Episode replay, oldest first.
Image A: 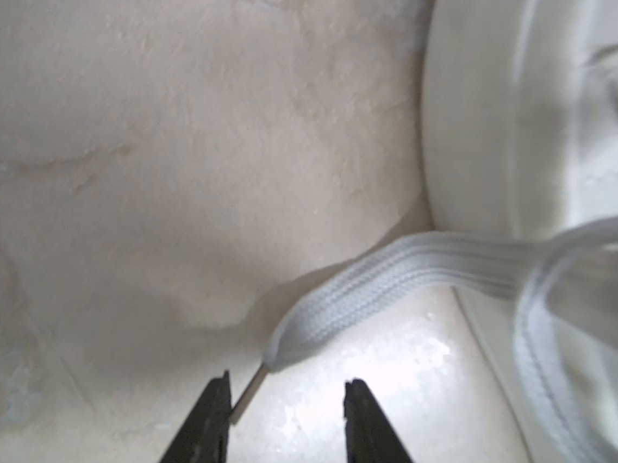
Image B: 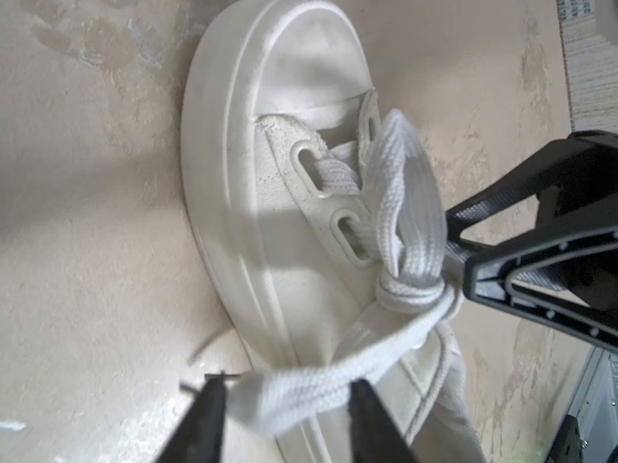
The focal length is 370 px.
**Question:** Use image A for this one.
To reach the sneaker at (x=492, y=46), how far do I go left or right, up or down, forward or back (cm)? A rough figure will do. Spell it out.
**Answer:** right: five centimetres, then up: eight centimetres, then forward: three centimetres

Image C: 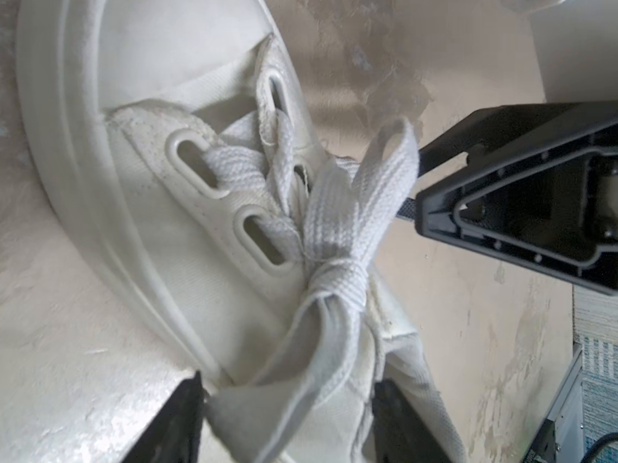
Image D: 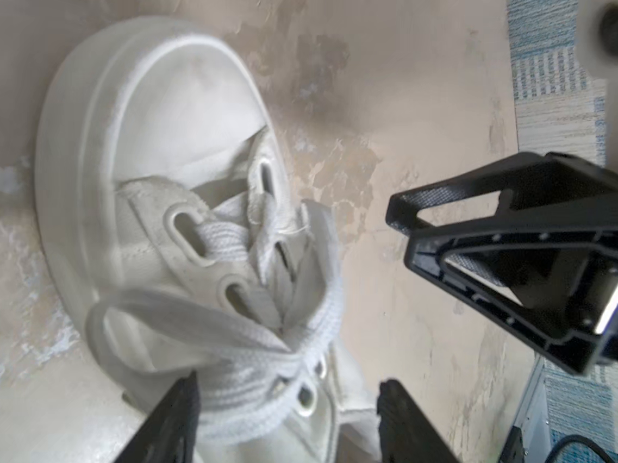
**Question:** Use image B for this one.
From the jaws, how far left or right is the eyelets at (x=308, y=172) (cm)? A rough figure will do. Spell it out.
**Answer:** right: one centimetre

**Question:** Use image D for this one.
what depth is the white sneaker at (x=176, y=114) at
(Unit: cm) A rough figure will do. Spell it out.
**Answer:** thirteen centimetres

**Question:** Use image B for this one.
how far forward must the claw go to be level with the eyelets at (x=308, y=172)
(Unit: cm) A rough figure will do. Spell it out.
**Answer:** eight centimetres

